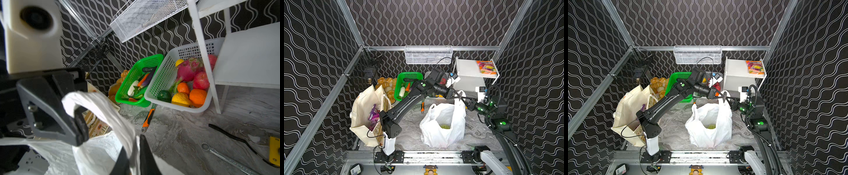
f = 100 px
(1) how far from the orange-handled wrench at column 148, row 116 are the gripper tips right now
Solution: about 419 mm
